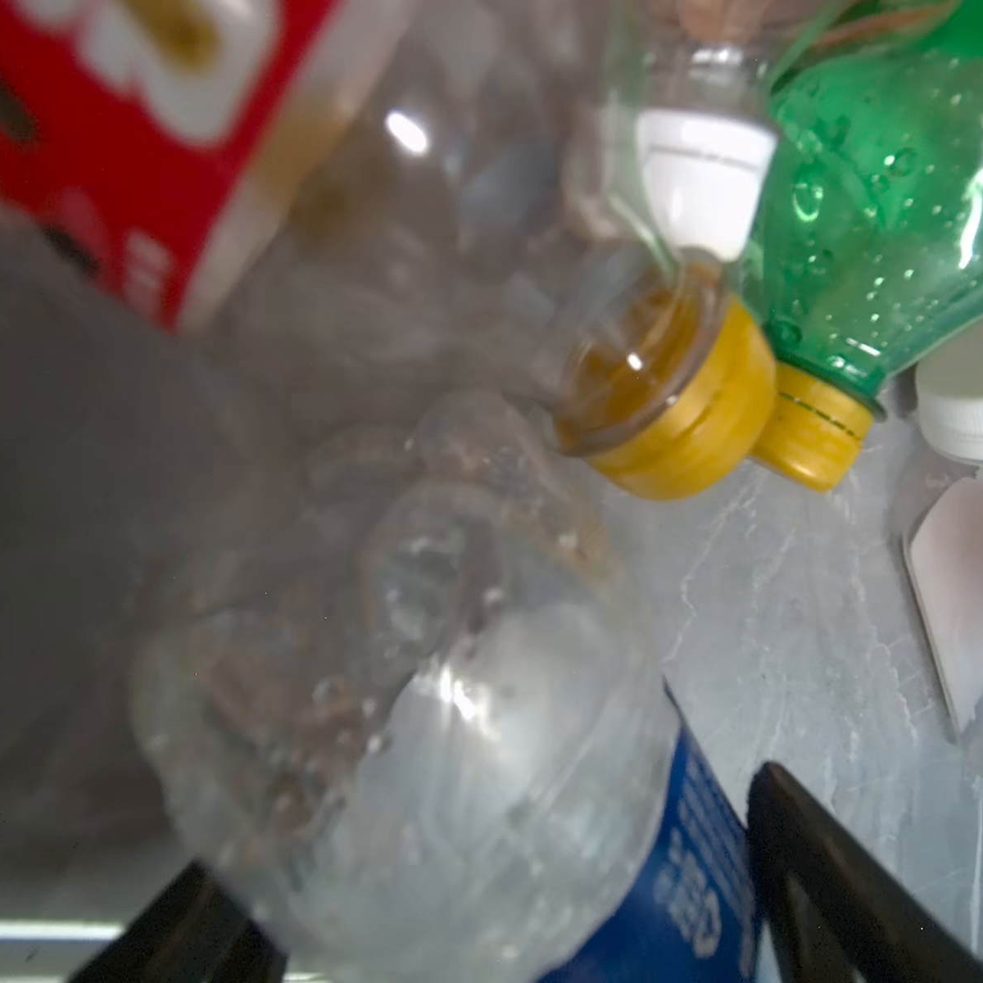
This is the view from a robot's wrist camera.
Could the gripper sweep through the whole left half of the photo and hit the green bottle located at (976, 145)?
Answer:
No.
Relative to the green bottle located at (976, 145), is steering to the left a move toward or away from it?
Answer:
Away from.
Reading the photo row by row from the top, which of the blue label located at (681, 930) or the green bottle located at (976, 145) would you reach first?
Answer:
The green bottle.
